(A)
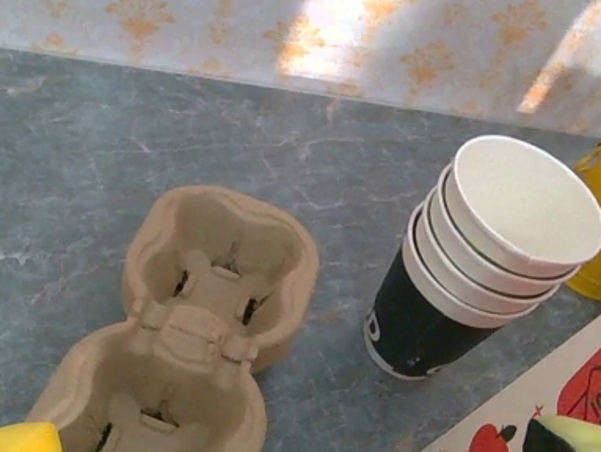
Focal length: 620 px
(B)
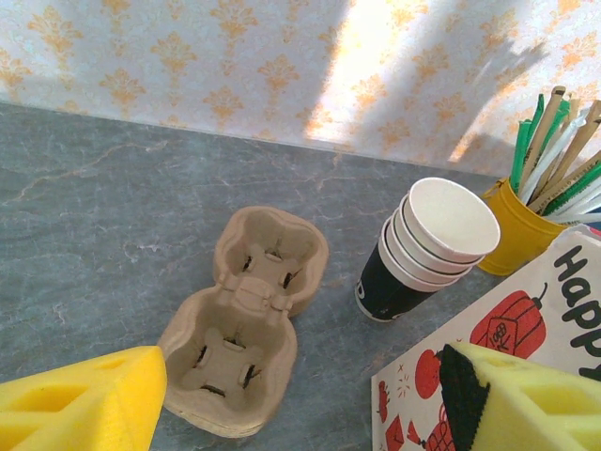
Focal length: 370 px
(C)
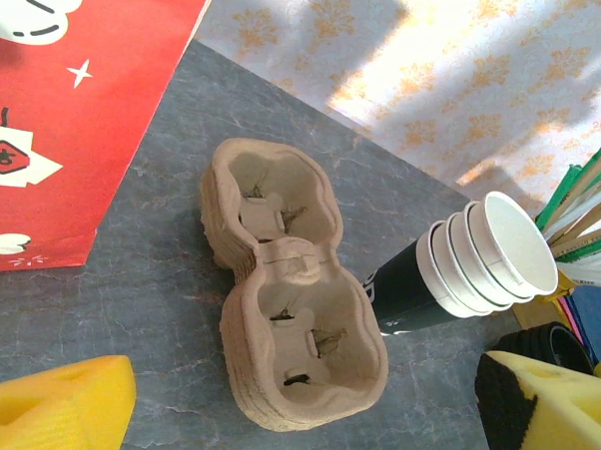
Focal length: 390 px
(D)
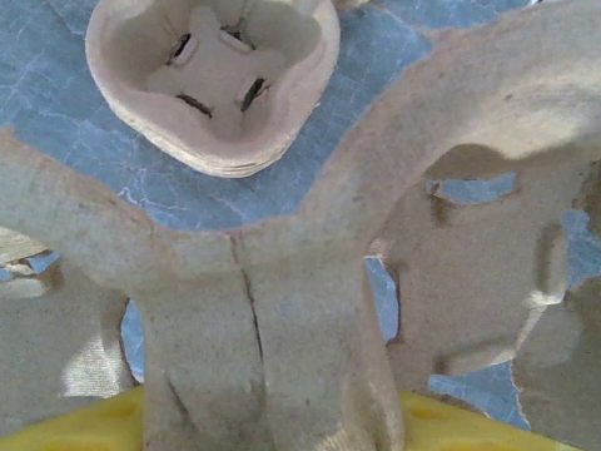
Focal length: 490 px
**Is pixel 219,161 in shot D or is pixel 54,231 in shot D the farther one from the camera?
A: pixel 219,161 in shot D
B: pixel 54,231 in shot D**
A

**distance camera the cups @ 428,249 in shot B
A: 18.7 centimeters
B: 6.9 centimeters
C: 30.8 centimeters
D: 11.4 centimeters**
C

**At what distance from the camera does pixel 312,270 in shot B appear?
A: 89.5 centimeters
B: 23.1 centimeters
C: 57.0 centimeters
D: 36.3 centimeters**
D

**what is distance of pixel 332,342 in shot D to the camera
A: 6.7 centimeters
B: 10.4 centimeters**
A

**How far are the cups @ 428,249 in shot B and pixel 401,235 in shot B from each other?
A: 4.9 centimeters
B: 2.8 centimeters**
B

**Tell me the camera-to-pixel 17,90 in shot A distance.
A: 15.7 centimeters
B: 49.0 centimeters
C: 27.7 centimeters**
B

